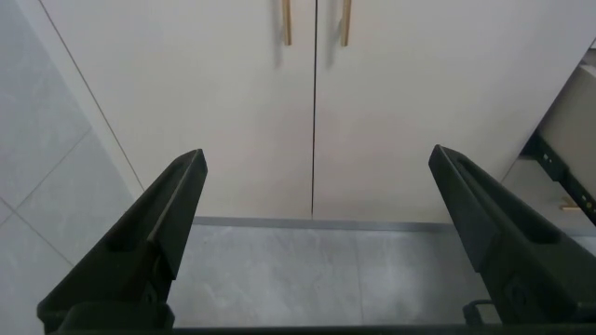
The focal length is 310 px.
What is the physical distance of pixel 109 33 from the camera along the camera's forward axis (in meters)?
0.457

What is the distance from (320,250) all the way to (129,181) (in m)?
0.518

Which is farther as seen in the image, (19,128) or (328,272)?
(328,272)

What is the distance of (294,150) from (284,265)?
364 mm

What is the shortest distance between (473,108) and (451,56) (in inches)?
4.49

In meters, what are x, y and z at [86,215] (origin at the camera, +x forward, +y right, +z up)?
(0.590, -0.415, -0.085)

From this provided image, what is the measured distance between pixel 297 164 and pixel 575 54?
482mm

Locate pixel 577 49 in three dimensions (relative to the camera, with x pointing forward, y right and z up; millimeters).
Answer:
(437, 413, 180)

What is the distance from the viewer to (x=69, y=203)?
1.800 ft

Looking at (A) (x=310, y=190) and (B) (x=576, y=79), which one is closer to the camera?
(B) (x=576, y=79)

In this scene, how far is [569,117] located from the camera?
1.600ft

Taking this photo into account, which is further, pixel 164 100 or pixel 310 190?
pixel 310 190

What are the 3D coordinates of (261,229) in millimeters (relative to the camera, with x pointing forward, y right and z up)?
(902, -105, -171)

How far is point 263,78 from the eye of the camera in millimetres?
497

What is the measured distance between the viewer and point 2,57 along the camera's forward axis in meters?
0.420

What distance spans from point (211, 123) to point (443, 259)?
692 millimetres

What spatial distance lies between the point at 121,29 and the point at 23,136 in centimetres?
22.2

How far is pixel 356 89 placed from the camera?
50.2 cm

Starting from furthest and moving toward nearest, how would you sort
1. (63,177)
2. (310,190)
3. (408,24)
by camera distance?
1. (310,190)
2. (63,177)
3. (408,24)

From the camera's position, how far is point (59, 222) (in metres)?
0.528

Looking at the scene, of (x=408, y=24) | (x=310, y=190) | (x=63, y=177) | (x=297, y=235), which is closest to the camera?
(x=408, y=24)

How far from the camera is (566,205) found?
66.1cm

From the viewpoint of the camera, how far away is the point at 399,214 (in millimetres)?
736
